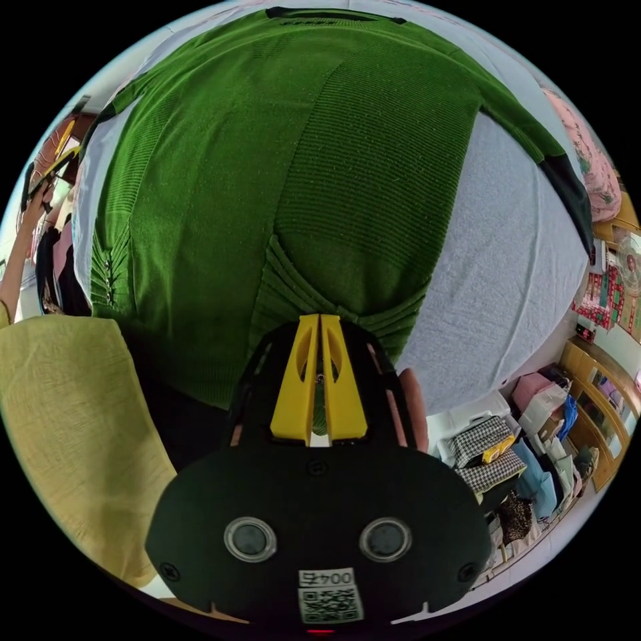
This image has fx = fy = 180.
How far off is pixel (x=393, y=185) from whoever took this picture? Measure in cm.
About 12.4 cm.
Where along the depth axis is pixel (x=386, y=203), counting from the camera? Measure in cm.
About 13.0 cm from the camera.
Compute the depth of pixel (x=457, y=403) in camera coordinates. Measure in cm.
Somewhere near 20.9 cm.
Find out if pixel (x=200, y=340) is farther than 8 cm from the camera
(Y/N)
Y.
